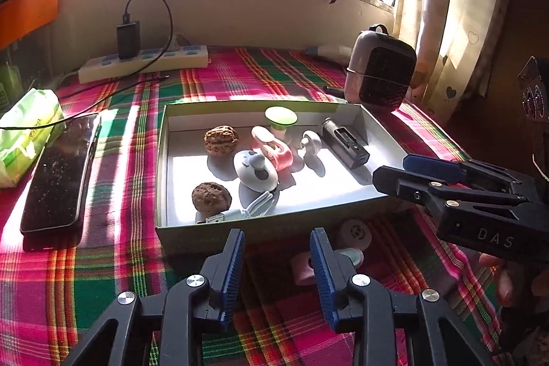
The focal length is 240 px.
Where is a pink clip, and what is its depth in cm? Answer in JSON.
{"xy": [276, 151], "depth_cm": 22.0}
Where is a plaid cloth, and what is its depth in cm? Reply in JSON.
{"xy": [280, 360], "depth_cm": 11.2}
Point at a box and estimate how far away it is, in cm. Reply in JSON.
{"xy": [329, 194], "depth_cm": 21.7}
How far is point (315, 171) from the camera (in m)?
0.23
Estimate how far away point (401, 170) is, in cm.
14.2
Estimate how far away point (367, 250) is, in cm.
18.1
